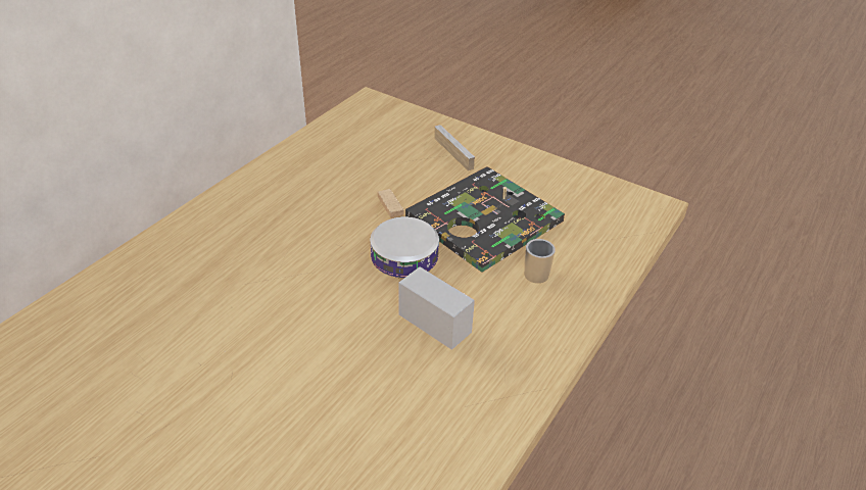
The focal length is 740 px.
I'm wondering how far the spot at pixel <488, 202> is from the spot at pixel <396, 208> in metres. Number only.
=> 0.125
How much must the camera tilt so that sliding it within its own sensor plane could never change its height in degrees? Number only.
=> 49
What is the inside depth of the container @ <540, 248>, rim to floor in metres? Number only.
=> 0.041
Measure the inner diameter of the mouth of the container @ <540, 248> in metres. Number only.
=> 0.030
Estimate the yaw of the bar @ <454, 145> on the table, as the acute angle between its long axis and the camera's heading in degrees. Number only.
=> 31
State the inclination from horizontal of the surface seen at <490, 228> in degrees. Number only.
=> 0
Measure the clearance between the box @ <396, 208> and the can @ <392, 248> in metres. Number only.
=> 0.039
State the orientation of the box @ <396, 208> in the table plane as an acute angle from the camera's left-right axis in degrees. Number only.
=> 67
